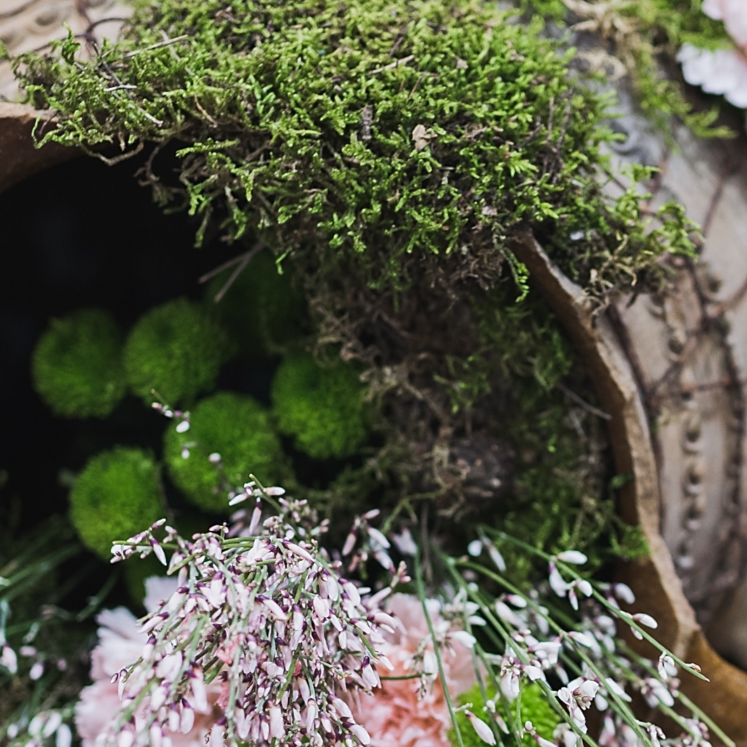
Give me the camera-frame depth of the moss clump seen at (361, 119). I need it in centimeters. Depth: 45.3 cm.
